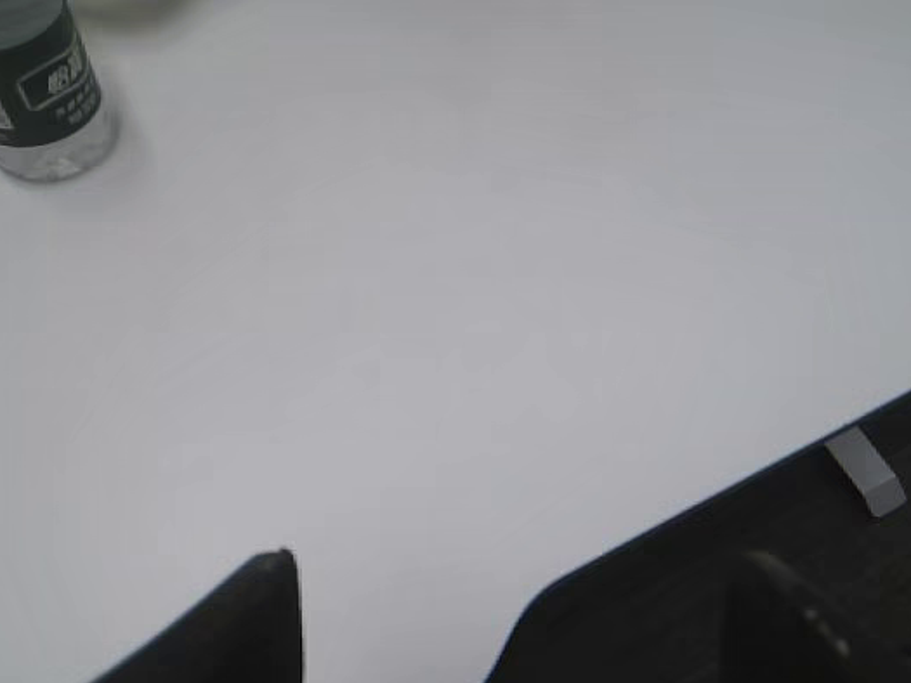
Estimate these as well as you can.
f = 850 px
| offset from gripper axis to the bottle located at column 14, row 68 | left: 19.4 cm, then up: 6.9 cm |
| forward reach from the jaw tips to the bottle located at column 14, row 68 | 26.4 cm |
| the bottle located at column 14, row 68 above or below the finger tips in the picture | above |
